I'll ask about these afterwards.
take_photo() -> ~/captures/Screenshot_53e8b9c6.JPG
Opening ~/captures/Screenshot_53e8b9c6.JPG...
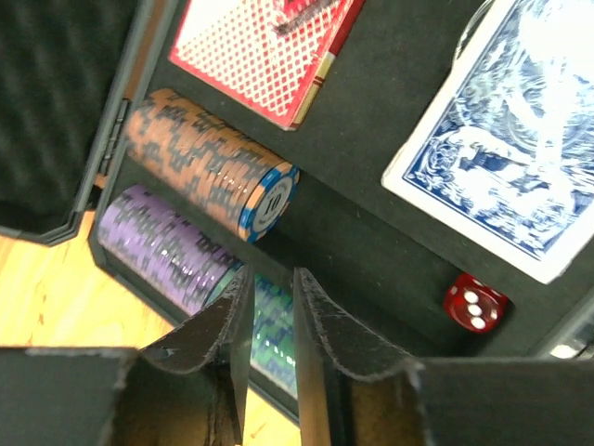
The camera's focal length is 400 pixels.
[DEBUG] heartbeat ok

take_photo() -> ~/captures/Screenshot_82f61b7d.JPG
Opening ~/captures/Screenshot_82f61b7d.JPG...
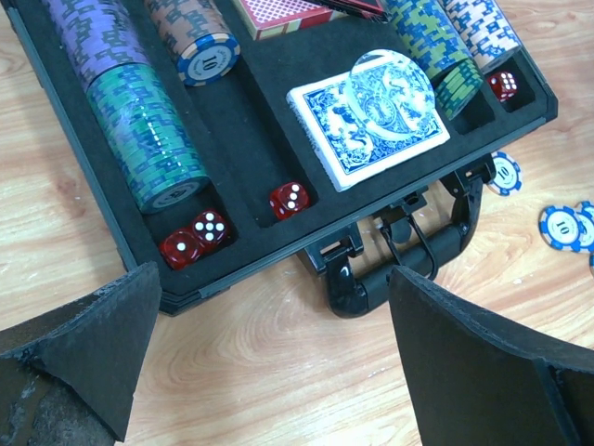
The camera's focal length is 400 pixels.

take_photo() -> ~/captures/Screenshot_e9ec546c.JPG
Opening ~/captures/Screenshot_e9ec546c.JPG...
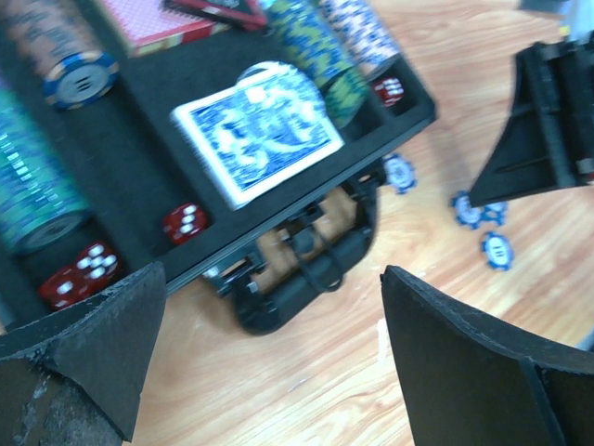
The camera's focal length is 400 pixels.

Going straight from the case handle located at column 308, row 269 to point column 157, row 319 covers 14.2cm.
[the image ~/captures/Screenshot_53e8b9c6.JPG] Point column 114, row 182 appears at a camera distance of 20.5cm.
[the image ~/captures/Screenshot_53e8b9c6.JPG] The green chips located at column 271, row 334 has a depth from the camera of 17.1cm.
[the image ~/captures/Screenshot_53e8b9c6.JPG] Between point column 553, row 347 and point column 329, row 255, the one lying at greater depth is point column 329, row 255.
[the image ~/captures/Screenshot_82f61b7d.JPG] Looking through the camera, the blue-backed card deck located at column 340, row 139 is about 23.6cm away.
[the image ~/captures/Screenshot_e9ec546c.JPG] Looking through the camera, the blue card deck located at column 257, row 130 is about 23.7cm away.
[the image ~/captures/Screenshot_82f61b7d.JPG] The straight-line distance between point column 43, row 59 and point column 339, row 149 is 16.6cm.
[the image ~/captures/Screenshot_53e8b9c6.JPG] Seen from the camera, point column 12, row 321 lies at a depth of 34.1cm.
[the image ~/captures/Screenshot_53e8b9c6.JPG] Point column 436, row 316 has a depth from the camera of 18.1cm.
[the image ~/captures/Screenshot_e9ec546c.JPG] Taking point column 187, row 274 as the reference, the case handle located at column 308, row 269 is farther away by 6.2cm.
